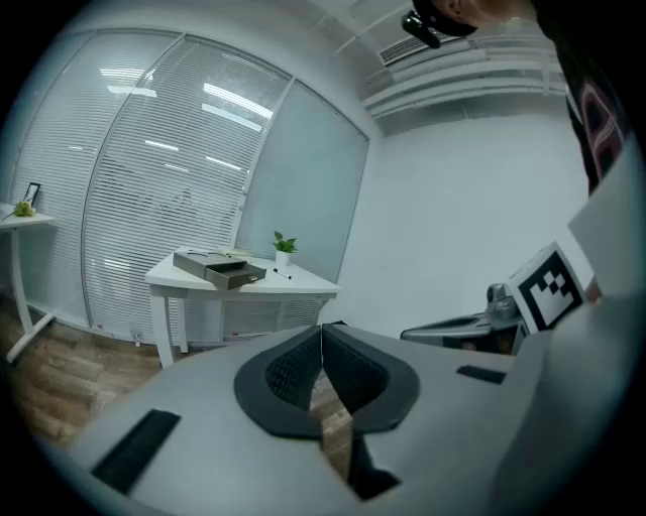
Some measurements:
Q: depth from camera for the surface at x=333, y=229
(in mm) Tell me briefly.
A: The surface at x=333, y=229 has a depth from the camera of 1501 mm.
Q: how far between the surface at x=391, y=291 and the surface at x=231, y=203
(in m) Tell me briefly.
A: The surface at x=391, y=291 and the surface at x=231, y=203 are 1.530 m apart.
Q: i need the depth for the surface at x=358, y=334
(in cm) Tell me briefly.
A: From the viewpoint of this photo, the surface at x=358, y=334 is 9.2 cm away.
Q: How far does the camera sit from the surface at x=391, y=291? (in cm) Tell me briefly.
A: Looking through the camera, the surface at x=391, y=291 is about 138.1 cm away.
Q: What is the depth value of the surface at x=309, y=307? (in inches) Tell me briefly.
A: Along the camera's viewing axis, the surface at x=309, y=307 is 56.3 in out.
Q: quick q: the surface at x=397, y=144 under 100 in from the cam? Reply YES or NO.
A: YES.
